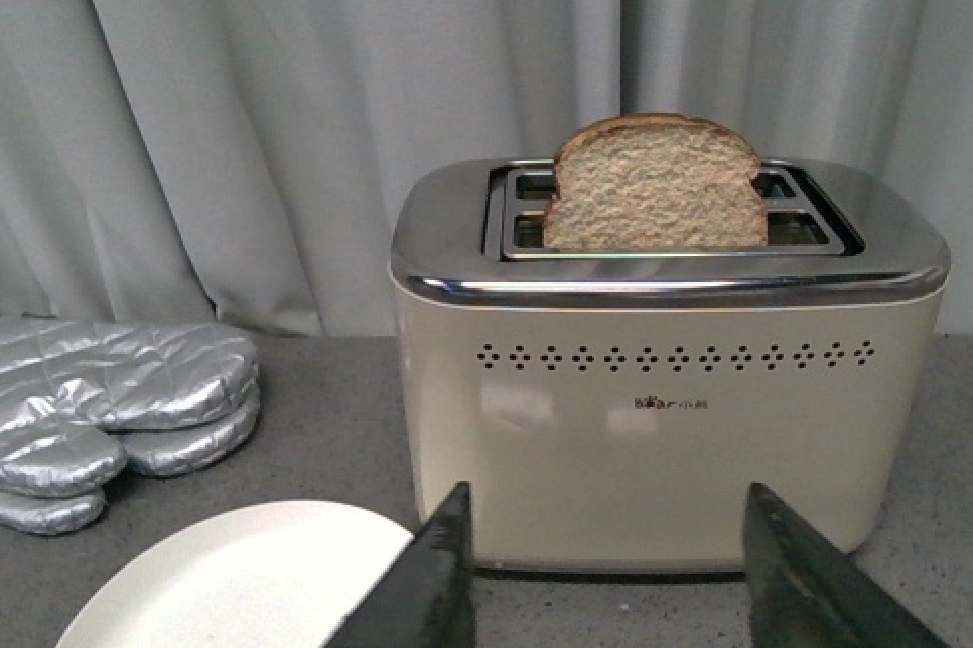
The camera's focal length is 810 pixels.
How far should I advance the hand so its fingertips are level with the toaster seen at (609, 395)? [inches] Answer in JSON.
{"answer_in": 8.2}

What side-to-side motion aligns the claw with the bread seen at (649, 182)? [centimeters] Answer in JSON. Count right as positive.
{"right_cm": 4.5}

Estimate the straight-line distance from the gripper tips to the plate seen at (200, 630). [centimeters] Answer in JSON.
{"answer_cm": 36.0}

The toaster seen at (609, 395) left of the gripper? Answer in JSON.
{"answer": false}

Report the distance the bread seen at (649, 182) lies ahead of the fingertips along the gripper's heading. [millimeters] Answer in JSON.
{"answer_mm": 258}

